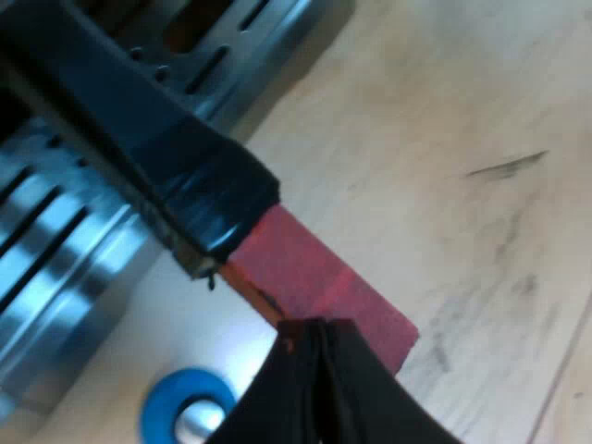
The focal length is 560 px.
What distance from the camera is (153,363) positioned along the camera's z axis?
0.29 metres

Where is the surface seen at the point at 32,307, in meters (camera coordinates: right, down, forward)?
(-0.110, 0.029, 0.230)

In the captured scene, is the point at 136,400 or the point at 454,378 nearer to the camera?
the point at 136,400

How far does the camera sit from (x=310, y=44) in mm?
366

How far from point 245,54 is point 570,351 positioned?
0.869 feet

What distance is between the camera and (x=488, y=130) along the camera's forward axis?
383mm

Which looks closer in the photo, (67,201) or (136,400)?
(67,201)

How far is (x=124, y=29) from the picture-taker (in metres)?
0.27

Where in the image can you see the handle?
(157,157)

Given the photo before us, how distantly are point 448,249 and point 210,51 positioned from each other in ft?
0.60

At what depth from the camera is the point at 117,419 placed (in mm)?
277

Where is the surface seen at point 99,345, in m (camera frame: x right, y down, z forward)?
(-0.102, 0.055, 0.282)

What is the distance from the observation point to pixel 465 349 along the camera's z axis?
0.34 m

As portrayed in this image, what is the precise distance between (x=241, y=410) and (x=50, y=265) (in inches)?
7.18

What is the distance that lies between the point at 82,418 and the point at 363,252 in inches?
6.88

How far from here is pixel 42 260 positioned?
0.24 metres

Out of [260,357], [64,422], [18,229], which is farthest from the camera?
[260,357]

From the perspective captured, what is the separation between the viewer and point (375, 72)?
1.223 feet
